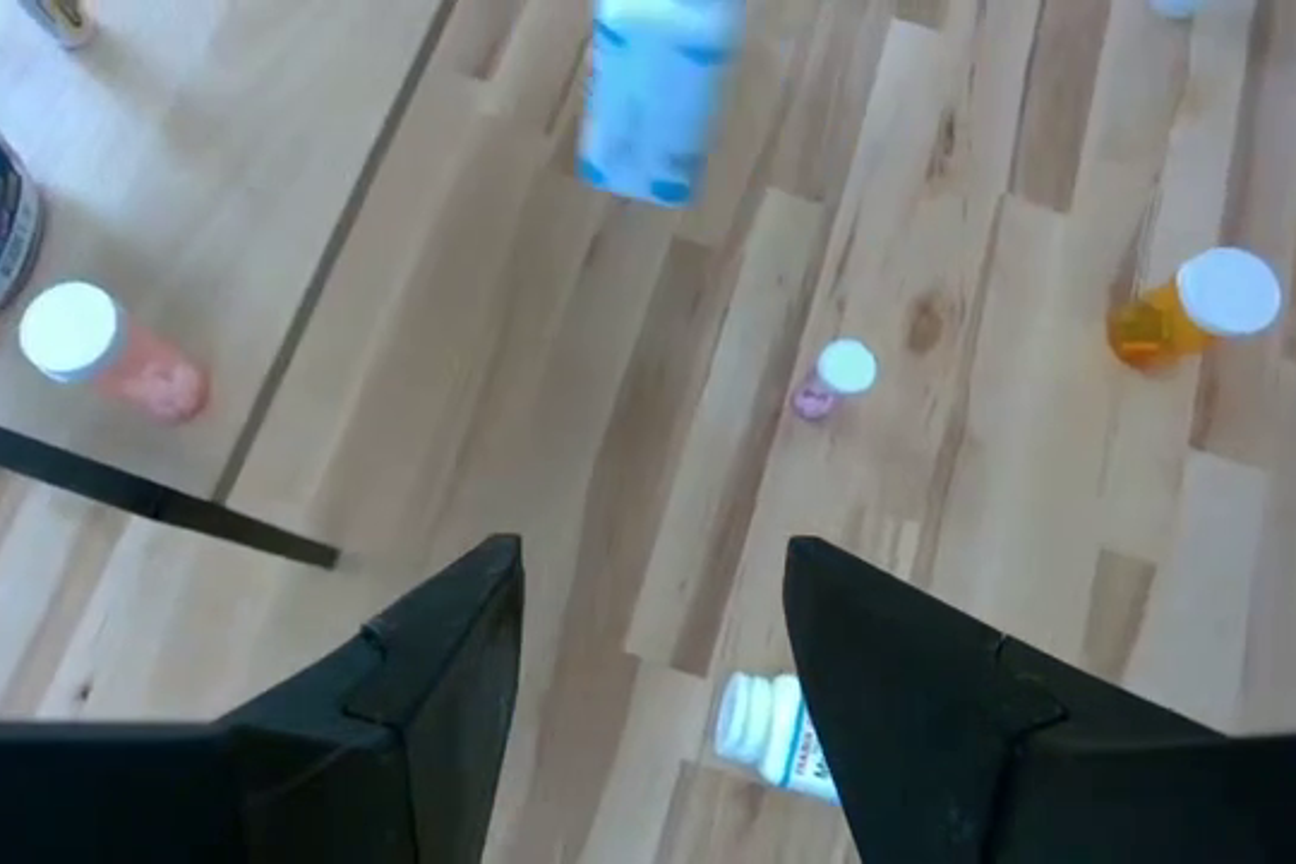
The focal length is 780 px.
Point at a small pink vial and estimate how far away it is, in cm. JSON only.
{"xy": [90, 346], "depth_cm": 21.2}
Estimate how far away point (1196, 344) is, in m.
0.40
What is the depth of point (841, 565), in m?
0.09
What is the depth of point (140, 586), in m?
0.40
